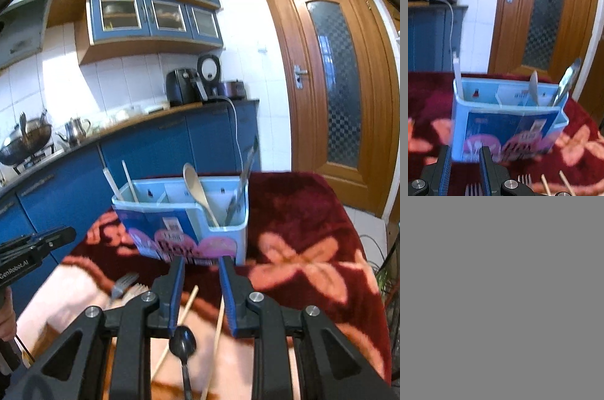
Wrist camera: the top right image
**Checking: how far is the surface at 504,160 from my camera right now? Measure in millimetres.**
269 mm

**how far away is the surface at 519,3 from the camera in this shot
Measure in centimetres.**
131.6 cm

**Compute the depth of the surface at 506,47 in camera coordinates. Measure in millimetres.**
1511 mm

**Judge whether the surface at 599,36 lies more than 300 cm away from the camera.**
No

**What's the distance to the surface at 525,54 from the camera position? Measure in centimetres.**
154.0 cm

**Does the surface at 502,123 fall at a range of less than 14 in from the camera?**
Yes

